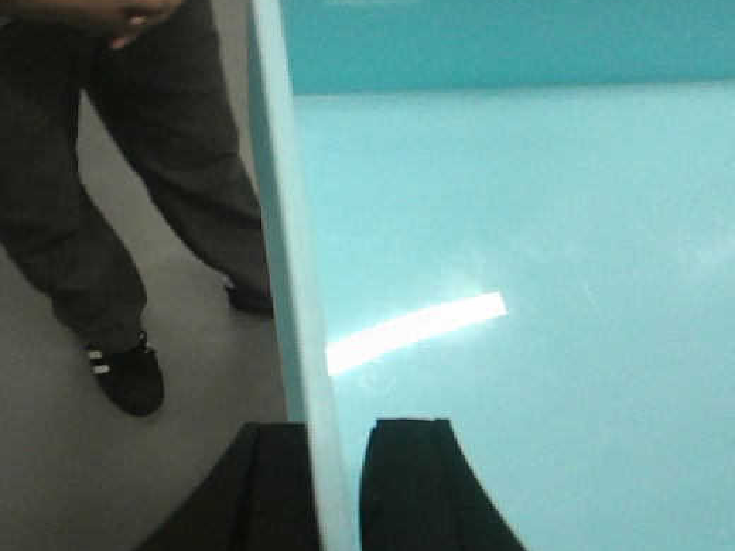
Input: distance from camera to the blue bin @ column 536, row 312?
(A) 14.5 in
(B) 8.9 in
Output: B
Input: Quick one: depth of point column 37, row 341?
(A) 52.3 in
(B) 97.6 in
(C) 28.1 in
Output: A
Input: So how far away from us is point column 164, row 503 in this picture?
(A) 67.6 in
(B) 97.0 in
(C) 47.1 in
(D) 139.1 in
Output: C
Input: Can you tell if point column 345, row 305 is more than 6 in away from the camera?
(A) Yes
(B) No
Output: A
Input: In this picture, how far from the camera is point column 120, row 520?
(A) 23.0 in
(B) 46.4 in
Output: B
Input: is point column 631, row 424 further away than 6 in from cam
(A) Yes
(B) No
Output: A
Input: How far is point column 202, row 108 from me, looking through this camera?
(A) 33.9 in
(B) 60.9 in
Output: A
